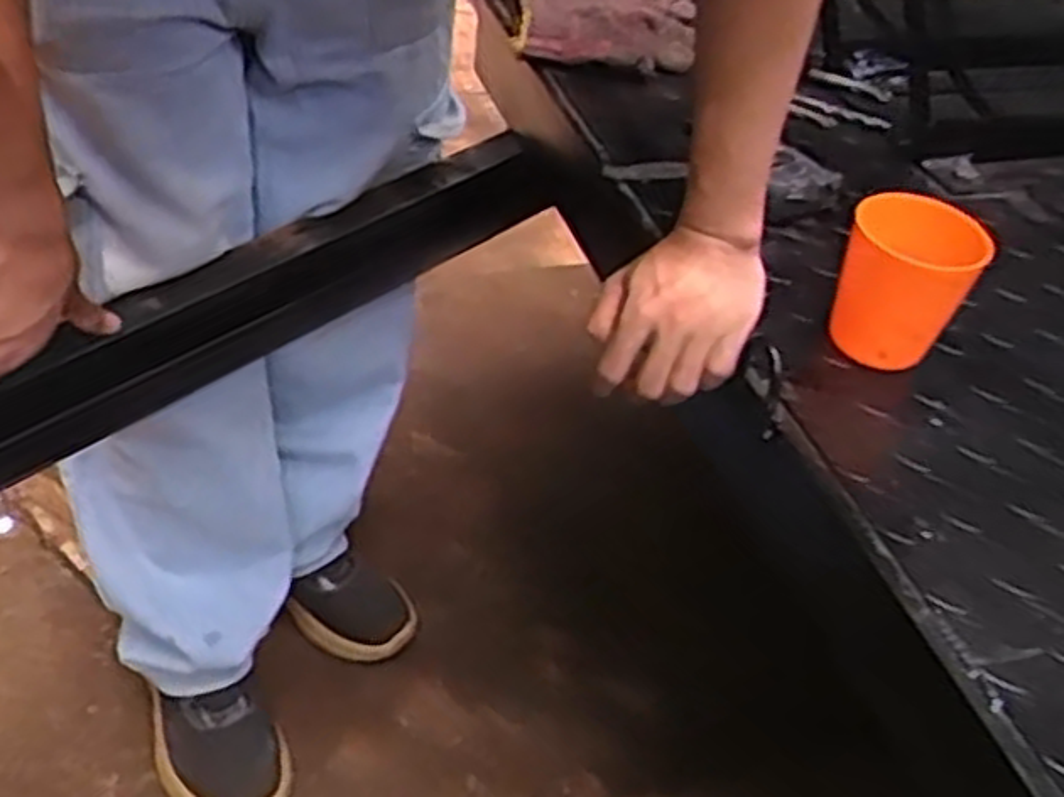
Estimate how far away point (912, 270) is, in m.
0.575
